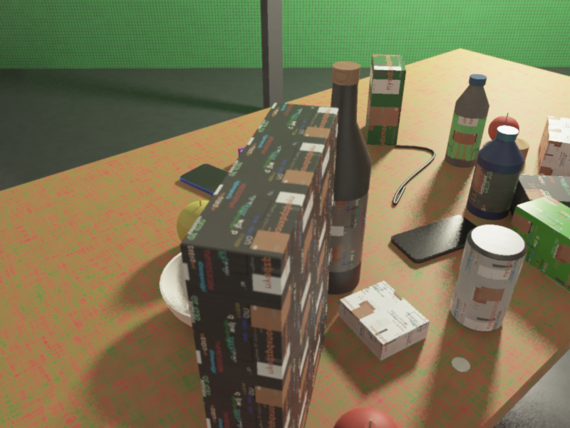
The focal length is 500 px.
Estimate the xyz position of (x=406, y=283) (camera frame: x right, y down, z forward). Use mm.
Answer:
(170, 97, 702)

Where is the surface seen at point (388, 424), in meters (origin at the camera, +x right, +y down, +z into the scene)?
(0.094, 0.190, 0.455)

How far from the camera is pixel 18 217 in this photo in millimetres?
841

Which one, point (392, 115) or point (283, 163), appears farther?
point (392, 115)

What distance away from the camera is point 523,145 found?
987 millimetres

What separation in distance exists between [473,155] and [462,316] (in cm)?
43.9

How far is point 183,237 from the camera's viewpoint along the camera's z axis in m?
0.731

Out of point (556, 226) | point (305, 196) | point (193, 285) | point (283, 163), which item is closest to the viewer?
point (193, 285)

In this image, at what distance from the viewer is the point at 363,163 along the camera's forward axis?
0.587m

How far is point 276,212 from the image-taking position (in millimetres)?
315

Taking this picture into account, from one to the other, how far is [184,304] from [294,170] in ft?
1.161

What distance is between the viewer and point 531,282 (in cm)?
70.4

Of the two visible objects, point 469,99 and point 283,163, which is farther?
point 469,99

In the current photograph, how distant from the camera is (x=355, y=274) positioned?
26.76 inches

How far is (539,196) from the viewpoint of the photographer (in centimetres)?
77.6

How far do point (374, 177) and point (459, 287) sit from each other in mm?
366

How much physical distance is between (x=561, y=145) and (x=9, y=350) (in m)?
0.929
